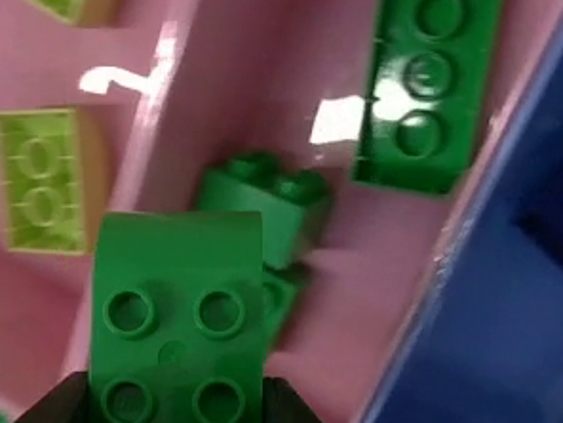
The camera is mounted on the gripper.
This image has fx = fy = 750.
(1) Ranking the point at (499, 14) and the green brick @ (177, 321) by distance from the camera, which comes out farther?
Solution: The point at (499, 14) is further away.
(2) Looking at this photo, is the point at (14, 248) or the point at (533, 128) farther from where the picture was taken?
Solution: Probably the point at (14, 248).
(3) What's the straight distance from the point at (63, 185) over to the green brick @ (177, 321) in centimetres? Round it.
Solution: That's roughly 13 cm.
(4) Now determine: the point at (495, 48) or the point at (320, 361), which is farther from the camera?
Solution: Probably the point at (320, 361).
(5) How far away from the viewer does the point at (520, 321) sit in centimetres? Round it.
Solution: Maybe 22 cm.
